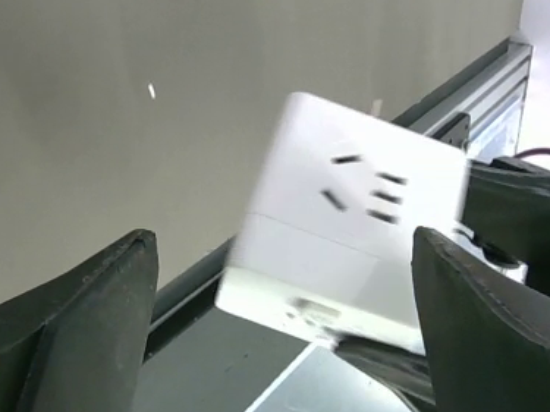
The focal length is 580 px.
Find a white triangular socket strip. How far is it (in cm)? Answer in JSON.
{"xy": [319, 266], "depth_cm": 15.3}
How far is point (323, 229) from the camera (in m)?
0.157
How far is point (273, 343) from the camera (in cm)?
44.6
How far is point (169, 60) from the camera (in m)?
0.291
